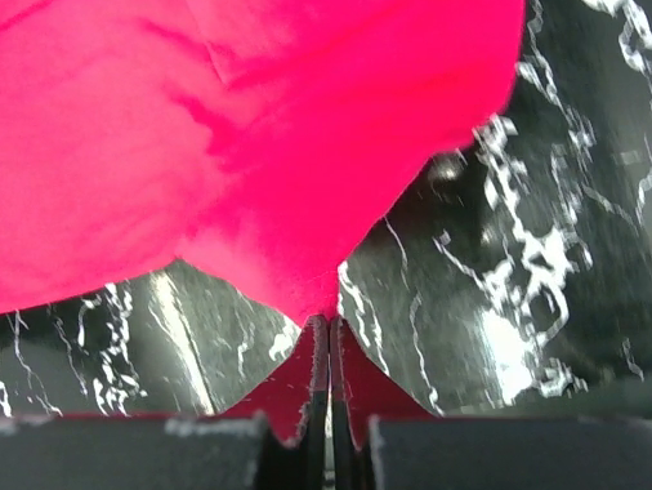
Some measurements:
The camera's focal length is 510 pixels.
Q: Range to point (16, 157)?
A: About 40.7 centimeters
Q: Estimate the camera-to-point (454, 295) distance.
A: About 33.7 centimeters
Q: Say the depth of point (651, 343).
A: About 30.9 centimeters
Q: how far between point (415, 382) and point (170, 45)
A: About 29.1 centimeters
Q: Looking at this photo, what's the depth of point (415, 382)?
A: About 35.3 centimeters
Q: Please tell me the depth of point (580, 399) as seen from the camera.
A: About 32.6 centimeters
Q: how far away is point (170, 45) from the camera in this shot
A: About 35.5 centimeters
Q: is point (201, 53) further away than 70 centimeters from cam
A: No
